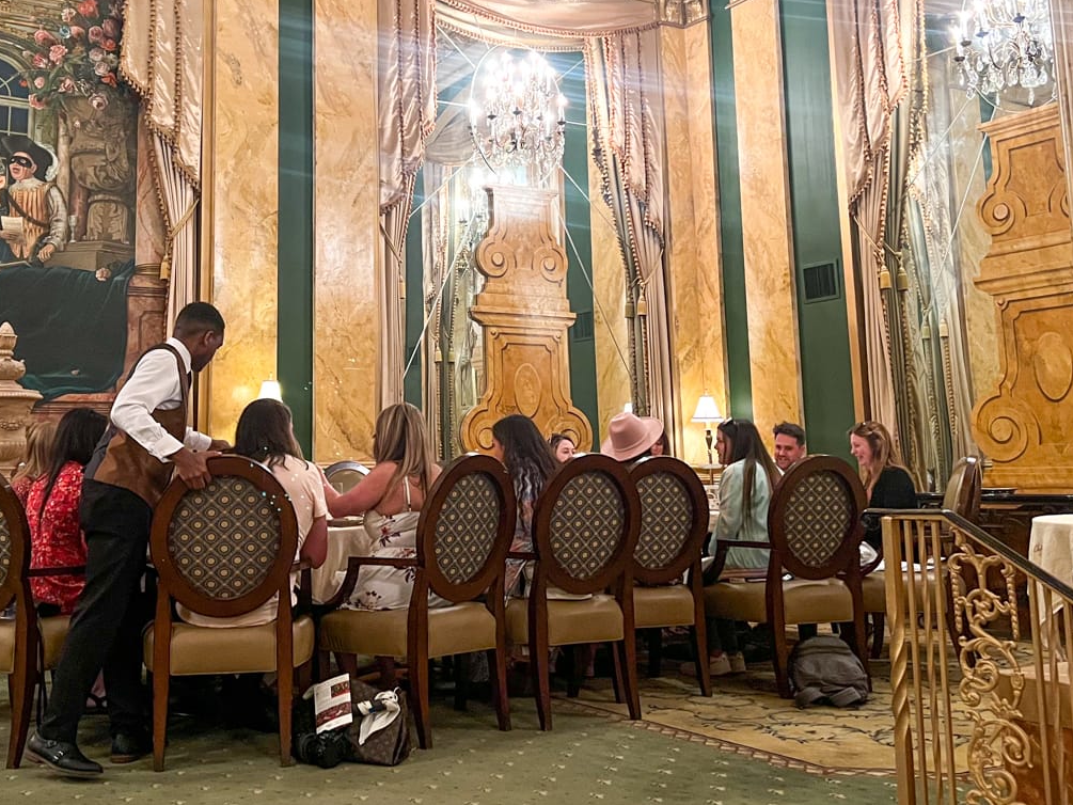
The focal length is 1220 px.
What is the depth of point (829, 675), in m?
4.844
